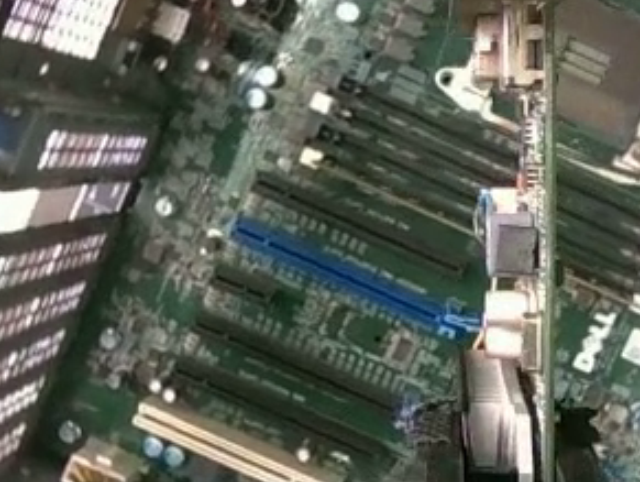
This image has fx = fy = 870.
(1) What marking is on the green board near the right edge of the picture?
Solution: It has the word DELL in white letters.
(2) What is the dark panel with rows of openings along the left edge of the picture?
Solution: Part of a computer case
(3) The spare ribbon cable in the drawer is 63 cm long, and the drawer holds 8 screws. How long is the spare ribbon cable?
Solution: 63 cm
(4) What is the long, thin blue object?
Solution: It is an expansion slot on a computer motherboard.
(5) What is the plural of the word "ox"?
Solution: The plural of "ox" is "oxen".
(6) Camera distance of point (577, 108)?
Solution: 0.328 meters
(7) How far into the scene is the motherboard at (326, 172), counting from the camera?
Solution: 0.346 meters
